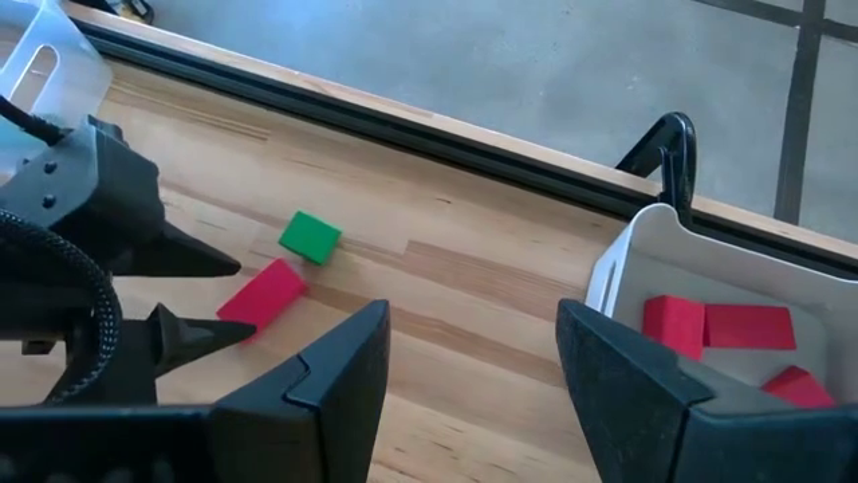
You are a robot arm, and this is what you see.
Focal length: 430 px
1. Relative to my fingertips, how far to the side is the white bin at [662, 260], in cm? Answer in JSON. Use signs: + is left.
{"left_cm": -16.7}
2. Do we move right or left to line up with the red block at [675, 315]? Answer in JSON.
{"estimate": "right"}
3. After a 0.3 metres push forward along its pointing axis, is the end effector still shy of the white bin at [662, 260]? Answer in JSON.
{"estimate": false}
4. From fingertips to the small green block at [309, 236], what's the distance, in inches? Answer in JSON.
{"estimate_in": 9.6}
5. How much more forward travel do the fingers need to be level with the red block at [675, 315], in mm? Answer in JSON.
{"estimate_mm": 172}
